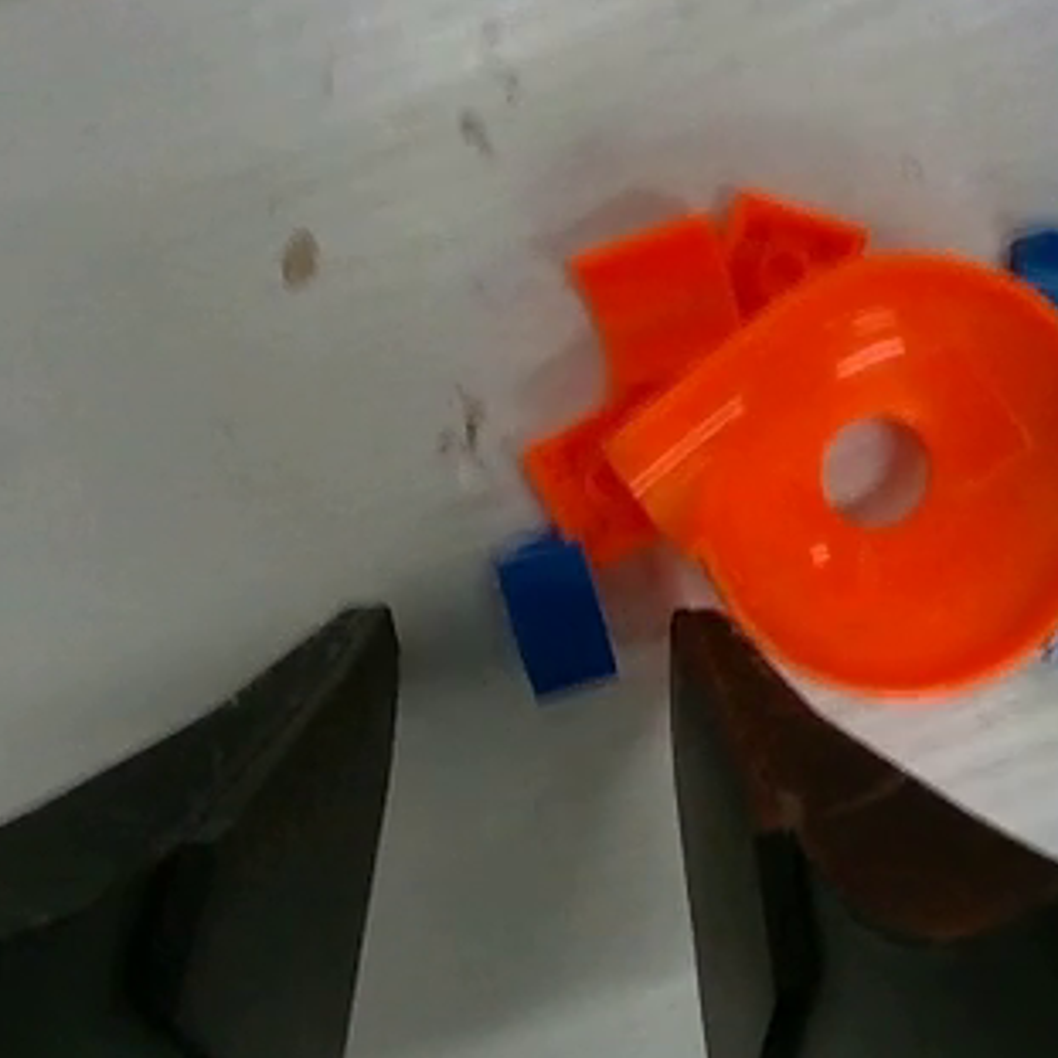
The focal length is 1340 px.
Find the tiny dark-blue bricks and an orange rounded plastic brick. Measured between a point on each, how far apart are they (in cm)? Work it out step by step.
Tiny dark-blue bricks: pixel (563, 620), depth ≈ 14.2 cm
Orange rounded plastic brick: pixel (974, 535), depth ≈ 14.8 cm
Difference in the image plane ≈ 4.6 cm
Depth difference = 14.8 - 14.2 = 0.6 cm
Total distance = √(difference in the image plane² + depth difference²) = √(4.6² + 0.6²) = 4.6 cm
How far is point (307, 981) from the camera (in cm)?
10.4
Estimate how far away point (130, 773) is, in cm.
9.5
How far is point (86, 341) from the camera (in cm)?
14.8
